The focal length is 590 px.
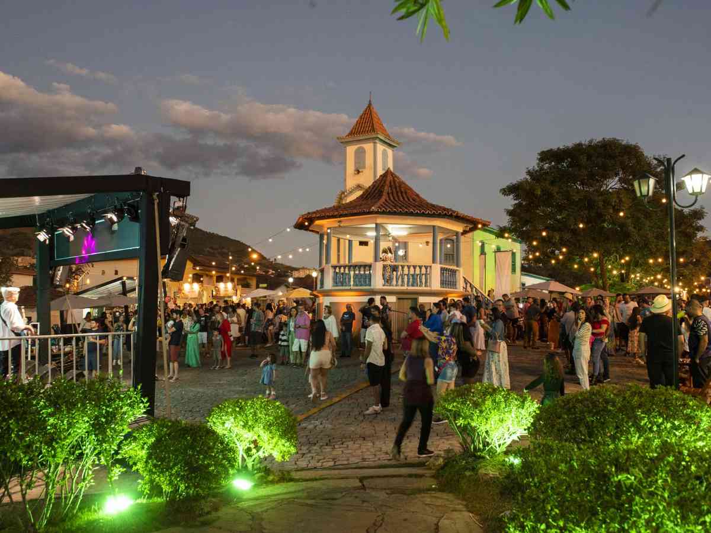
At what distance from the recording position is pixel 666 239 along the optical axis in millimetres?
31109

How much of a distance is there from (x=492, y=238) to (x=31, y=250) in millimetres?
38513

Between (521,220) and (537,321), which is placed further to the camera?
(521,220)

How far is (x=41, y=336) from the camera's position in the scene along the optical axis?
6.13 metres

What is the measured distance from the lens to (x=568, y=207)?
29828 mm

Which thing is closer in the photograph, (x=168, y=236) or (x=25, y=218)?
(x=168, y=236)

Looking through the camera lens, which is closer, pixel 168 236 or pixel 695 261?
pixel 168 236

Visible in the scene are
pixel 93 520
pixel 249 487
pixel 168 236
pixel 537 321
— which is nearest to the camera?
pixel 93 520

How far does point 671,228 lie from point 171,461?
9443mm

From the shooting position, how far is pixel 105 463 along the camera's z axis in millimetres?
5070

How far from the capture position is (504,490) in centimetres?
498

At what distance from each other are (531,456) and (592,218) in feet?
92.4

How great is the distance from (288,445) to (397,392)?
6175 mm

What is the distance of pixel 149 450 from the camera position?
536cm

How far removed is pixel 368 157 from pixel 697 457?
37018mm

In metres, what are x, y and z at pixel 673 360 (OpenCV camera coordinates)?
(5.26, 1.56, 9.73)

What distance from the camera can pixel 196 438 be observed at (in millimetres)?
5453

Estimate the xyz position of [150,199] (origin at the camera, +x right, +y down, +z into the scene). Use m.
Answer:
(-2.45, -0.80, 7.03)

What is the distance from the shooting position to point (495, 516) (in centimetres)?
498

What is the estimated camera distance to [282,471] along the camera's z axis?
6.48 m

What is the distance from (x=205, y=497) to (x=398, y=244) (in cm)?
2400

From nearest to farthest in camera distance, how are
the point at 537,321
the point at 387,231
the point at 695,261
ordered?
the point at 537,321, the point at 387,231, the point at 695,261

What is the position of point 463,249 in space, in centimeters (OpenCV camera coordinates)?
(664, -107, 3609)
